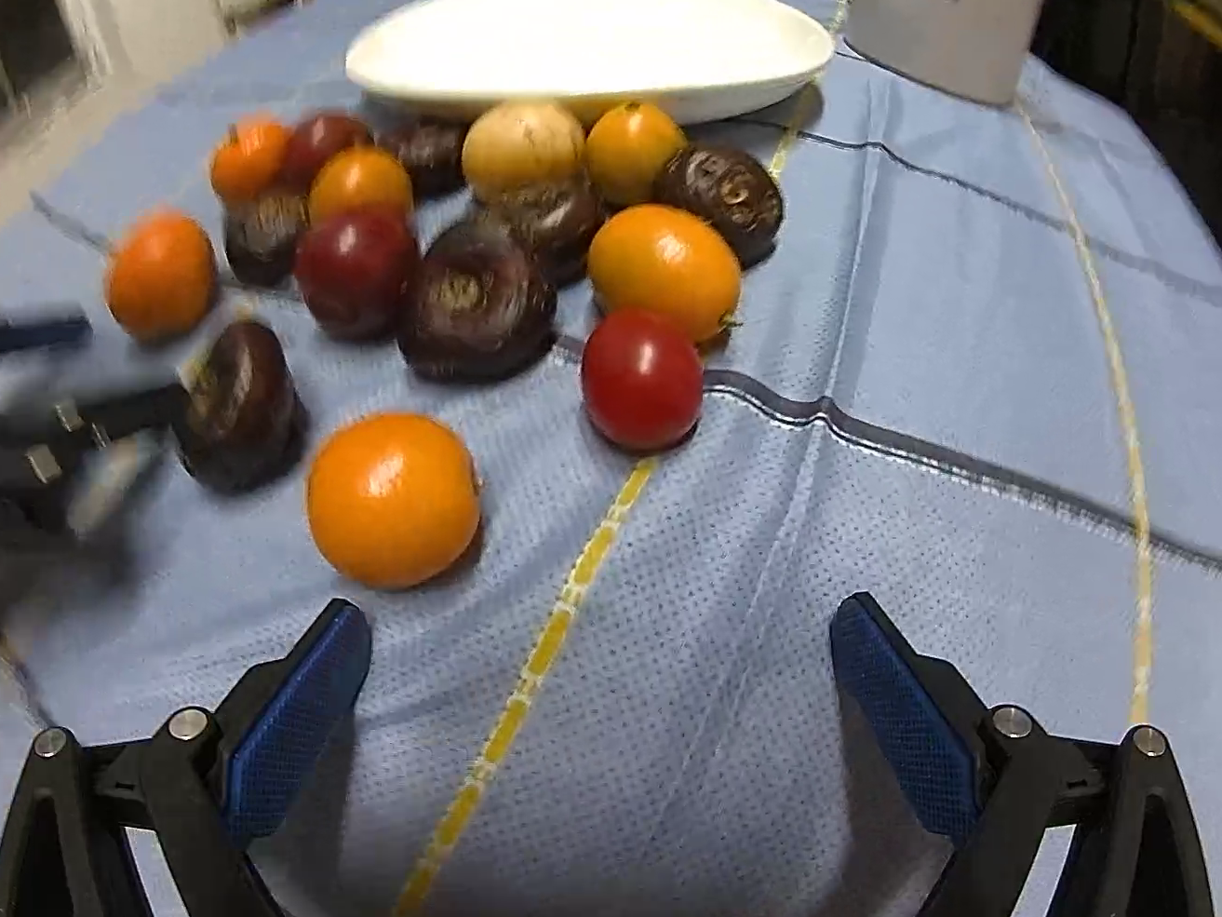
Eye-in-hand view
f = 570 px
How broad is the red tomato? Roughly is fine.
0.03m
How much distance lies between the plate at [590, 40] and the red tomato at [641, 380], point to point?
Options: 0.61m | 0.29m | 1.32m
0.29m
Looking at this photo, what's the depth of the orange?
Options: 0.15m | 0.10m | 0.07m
0.10m
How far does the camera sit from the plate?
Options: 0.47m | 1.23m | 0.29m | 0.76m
0.29m
